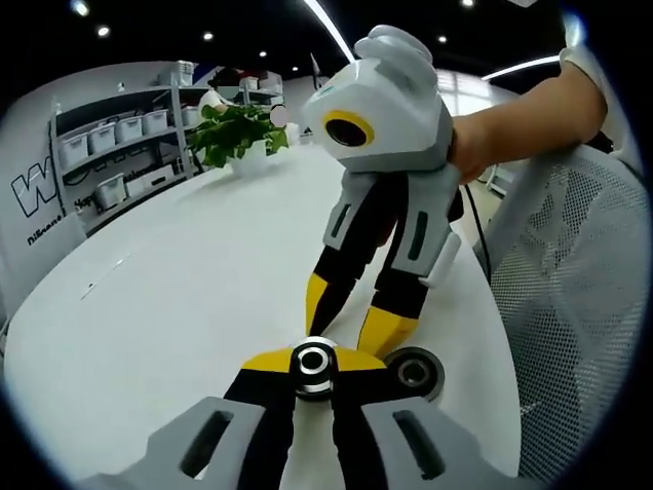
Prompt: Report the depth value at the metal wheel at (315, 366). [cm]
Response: 11.9 centimeters

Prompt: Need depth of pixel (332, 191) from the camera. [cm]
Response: 46.2 centimeters

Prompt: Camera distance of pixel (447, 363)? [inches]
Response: 4.7 inches

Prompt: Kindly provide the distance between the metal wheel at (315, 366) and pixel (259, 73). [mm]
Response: 5157 millimeters

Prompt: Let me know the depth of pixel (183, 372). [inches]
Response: 4.7 inches

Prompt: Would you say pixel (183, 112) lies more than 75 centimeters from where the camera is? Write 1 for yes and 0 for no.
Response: 1

